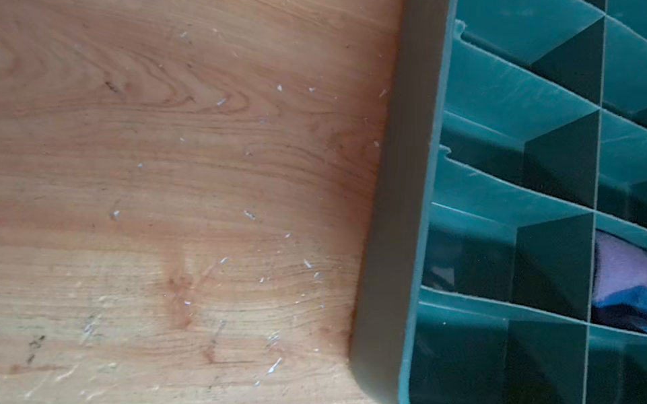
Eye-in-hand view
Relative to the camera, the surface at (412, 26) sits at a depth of 11 in.
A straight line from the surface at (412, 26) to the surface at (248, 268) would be 6 in long.
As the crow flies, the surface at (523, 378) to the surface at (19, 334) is 10 in.
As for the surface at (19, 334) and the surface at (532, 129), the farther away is the surface at (532, 129).
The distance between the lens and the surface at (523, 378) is 10 in.
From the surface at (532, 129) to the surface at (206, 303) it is 9 in.
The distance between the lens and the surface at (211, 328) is 9 in.
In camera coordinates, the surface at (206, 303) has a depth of 9 in.
